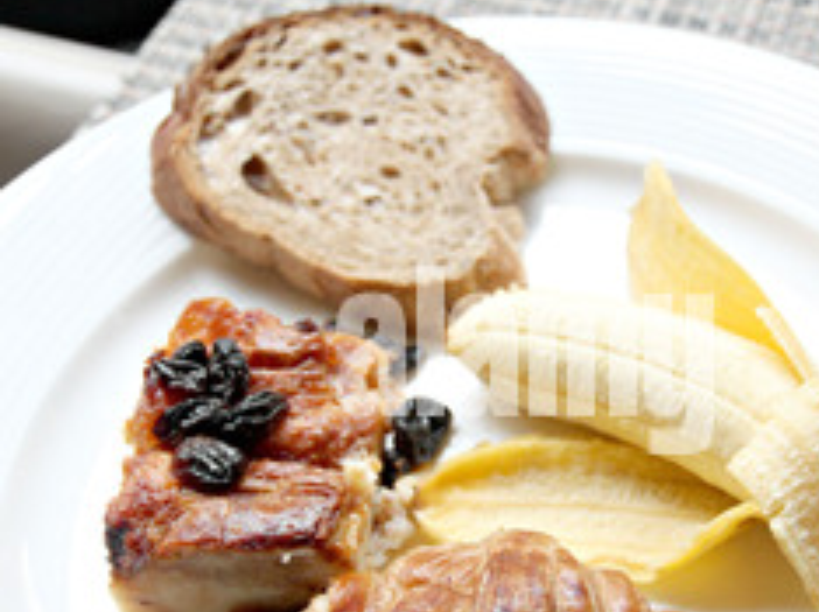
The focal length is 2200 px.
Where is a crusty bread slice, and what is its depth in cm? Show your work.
Location: (358, 155)
Endpoints: (159, 131), (540, 176)
Size in the image = √((540 - 159)² + (176 - 131)²) = 384 px
Actual size ≈ 9.8 cm
Depth = focal length × actual size / size in the image = 2200 × 9.8 / 384 = 56.1 cm
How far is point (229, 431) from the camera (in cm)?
47.6
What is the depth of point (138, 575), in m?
0.47
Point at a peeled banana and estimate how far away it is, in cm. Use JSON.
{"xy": [743, 449], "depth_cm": 47.7}
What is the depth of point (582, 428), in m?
0.51
